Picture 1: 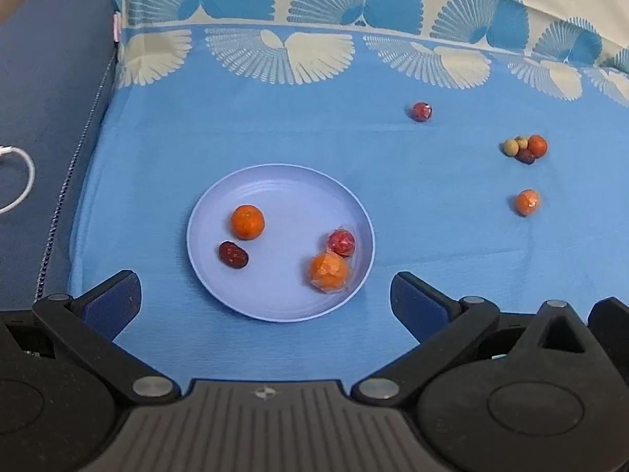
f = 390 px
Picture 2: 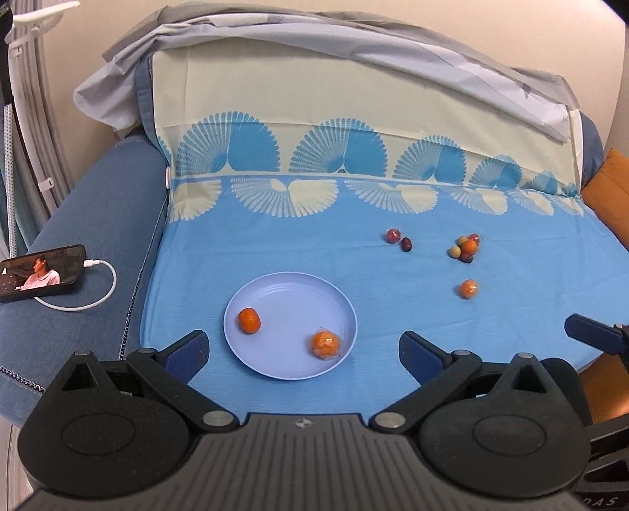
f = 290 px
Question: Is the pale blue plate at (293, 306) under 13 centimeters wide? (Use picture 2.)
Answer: No.

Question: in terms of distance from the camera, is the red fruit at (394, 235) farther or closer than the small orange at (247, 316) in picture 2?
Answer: Farther.

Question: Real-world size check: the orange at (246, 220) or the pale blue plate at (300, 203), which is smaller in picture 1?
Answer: The orange.

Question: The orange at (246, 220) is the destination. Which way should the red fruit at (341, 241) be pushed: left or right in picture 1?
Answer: Left.

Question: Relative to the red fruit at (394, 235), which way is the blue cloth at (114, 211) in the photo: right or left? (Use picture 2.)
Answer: Left.

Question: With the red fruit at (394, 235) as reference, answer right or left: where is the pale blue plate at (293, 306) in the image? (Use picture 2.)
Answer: Left.

